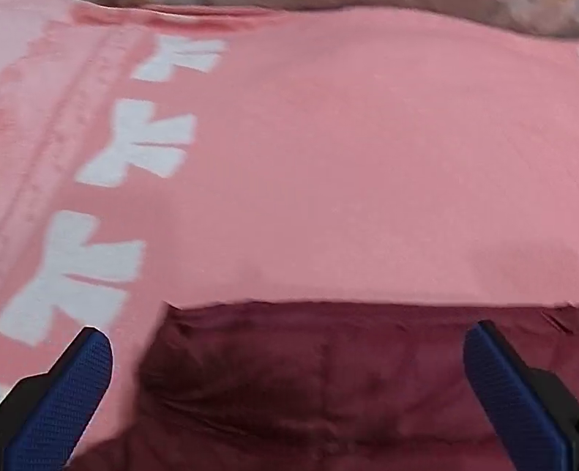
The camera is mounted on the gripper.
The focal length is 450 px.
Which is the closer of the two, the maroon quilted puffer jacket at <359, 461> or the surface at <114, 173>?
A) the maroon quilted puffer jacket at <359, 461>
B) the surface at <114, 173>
A)

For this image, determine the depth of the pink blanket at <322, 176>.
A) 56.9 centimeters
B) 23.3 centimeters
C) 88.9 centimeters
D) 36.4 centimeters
D)

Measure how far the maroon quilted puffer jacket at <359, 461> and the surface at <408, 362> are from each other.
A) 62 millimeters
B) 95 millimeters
A)

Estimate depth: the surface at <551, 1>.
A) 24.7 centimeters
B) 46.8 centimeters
B)

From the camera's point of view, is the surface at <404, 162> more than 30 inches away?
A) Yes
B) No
B)

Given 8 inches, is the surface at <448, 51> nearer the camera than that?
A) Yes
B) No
B)

